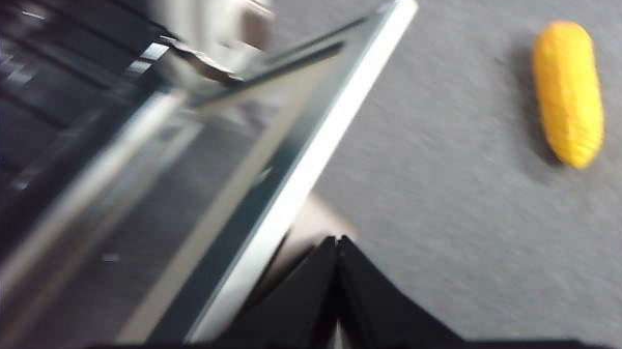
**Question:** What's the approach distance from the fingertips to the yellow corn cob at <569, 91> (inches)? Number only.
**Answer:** 9.8

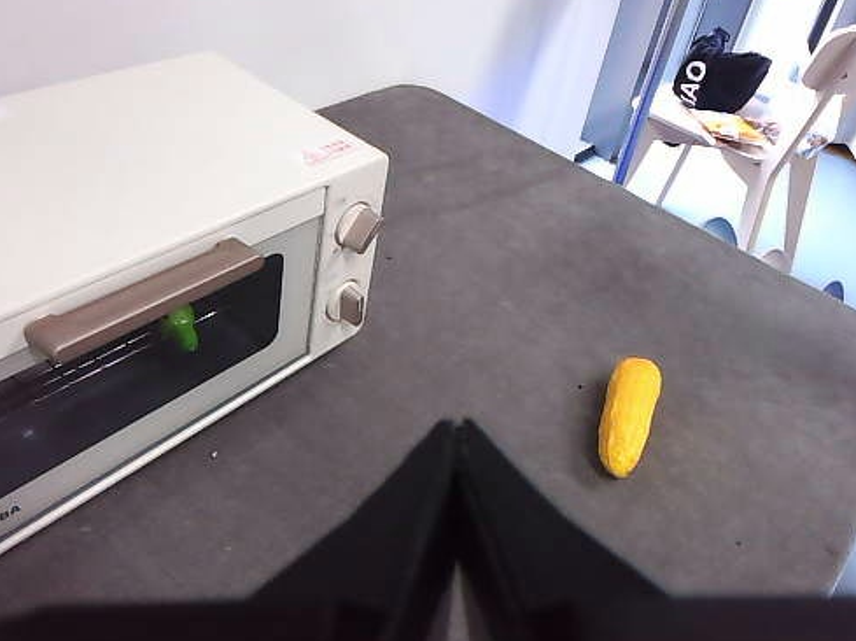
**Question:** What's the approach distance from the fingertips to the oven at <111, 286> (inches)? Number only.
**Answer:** 11.9

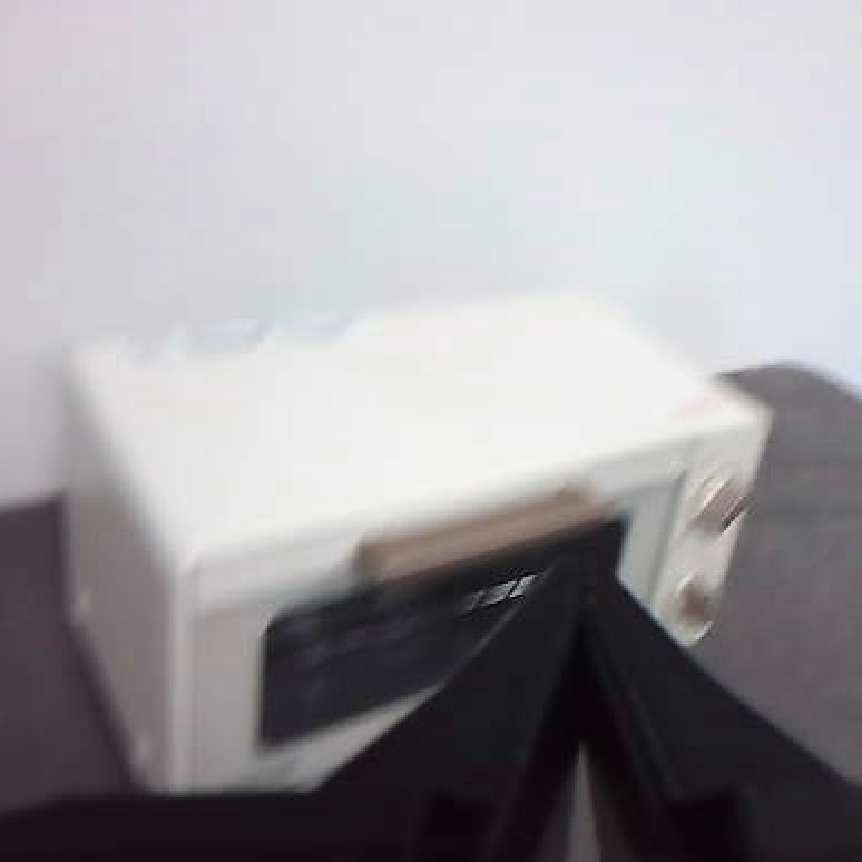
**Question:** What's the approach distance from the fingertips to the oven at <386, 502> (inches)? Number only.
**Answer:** 12.8

